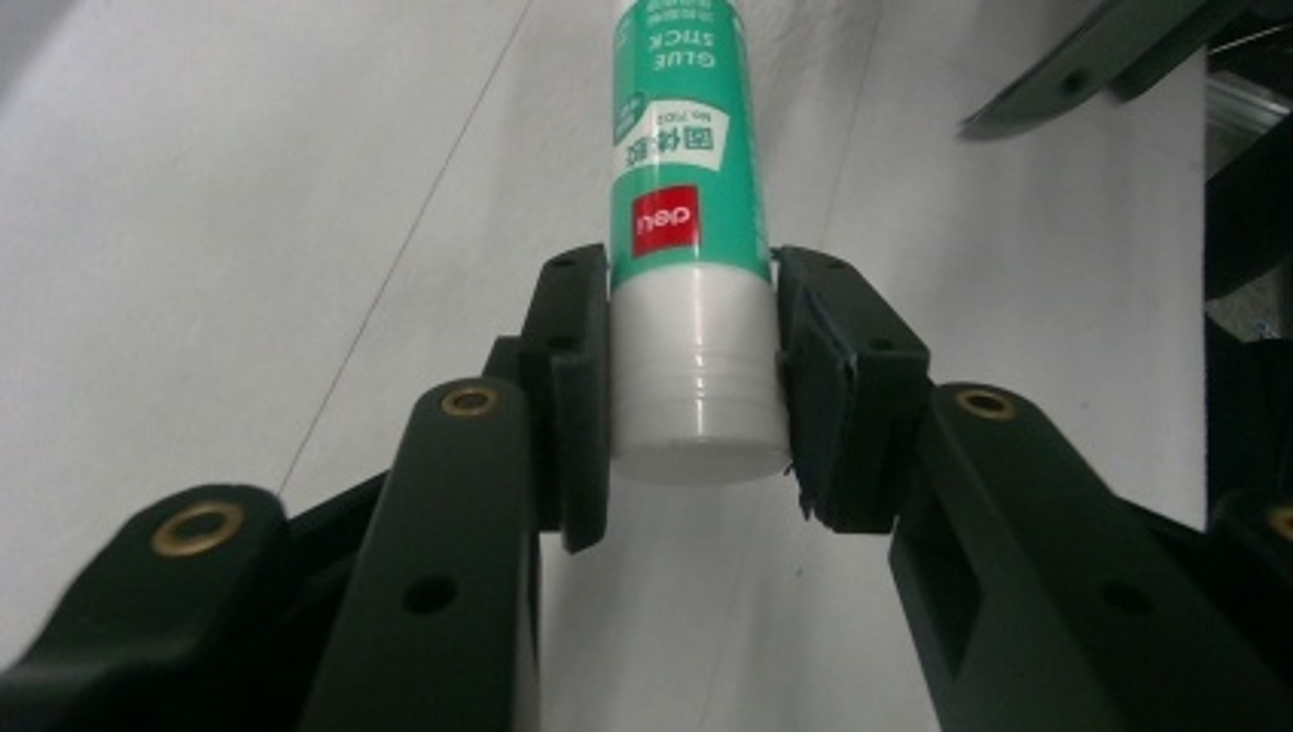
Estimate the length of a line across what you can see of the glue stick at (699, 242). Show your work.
Actual size: about 2.1 cm
Edge pixels: (611, 242), (763, 242)
Apparent size = 763 - 611 = 152 px
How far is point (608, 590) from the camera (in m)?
0.134
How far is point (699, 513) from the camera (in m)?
0.141
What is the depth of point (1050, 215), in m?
0.181
